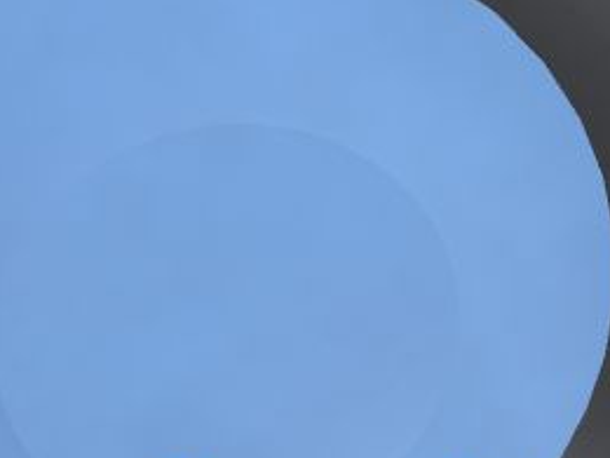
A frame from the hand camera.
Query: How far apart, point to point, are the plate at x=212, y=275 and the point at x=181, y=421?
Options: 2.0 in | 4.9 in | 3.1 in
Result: 2.0 in
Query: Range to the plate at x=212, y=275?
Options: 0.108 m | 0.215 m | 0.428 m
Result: 0.215 m
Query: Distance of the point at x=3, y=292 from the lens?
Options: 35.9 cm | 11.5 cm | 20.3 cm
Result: 20.3 cm
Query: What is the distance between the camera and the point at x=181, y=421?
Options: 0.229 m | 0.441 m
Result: 0.229 m
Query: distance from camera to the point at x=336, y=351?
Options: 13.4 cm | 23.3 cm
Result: 23.3 cm
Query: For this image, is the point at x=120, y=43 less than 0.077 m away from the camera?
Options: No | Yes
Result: No
